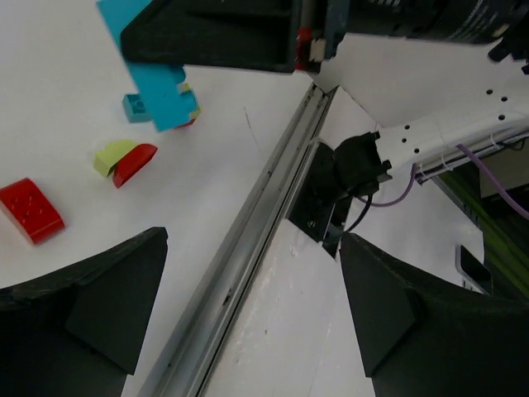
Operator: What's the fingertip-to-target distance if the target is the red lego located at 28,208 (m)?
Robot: The straight-line distance between the gripper tips and the red lego located at 28,208 is 0.267 m.
